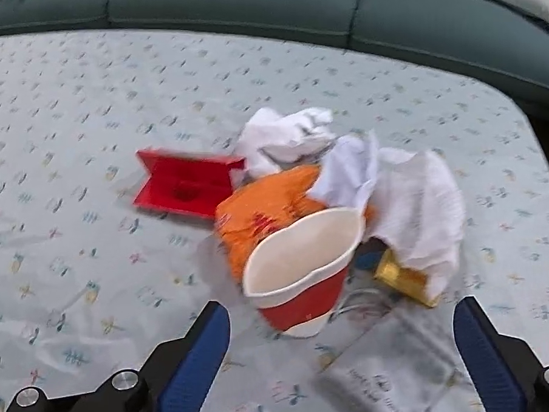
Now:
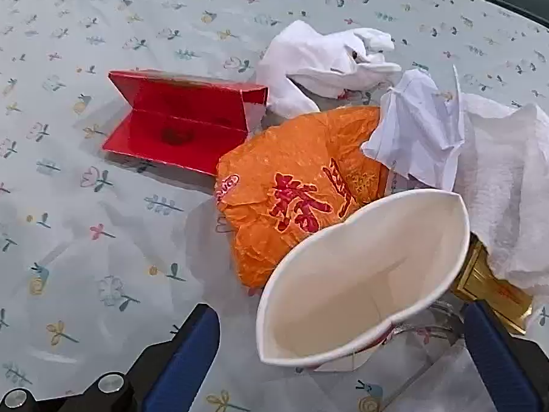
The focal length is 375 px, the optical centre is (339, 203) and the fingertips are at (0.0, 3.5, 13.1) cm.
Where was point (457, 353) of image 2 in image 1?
[384, 321]
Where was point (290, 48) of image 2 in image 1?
[259, 129]
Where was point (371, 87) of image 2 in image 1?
[317, 151]
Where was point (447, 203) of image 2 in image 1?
[349, 215]
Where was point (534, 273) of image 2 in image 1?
[425, 258]
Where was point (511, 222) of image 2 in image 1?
[413, 231]
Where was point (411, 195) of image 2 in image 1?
[326, 213]
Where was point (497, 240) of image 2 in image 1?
[402, 242]
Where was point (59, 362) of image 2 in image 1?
[110, 345]
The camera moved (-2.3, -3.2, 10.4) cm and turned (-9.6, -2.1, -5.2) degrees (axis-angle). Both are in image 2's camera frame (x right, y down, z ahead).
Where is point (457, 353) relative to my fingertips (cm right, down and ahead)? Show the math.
Match in image 1: (384, 321)
Lens distortion: too large to triangulate
Depth by eye ≈ 18.1 cm
Right of the camera ≈ 6.3 cm
Down from the camera ≈ 8.0 cm
Offset = (right, down, depth) - fingertips = (6.3, 8.0, 18.1) - (0.0, 3.5, 13.1) = (6.3, 4.5, 5.0) cm
Between the fingers? no
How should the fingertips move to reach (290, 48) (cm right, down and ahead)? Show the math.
Match in image 1: (259, 129)
Lens distortion: too large to triangulate
Depth by eye ≈ 23.6 cm
Right of the camera ≈ -3.3 cm
Down from the camera ≈ -10.4 cm
Offset = (right, down, depth) - fingertips = (-3.3, -10.4, 23.6) - (0.0, 3.5, 13.1) = (-3.3, -13.9, 10.5) cm
Between the fingers? no
